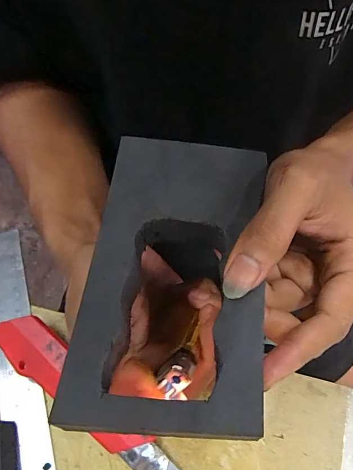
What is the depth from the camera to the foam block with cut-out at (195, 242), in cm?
17.2
